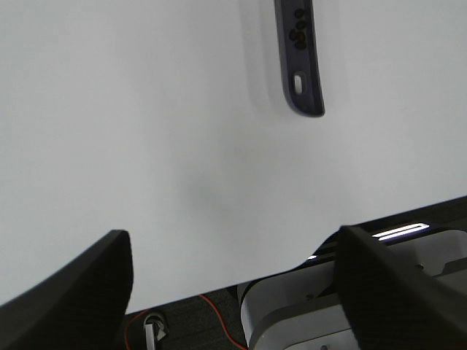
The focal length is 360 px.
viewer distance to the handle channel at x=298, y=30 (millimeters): 313
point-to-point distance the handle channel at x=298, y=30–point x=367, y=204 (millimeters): 164
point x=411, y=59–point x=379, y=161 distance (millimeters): 95
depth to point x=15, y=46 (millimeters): 306
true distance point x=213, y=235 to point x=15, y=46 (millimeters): 231
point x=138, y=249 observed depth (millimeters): 313
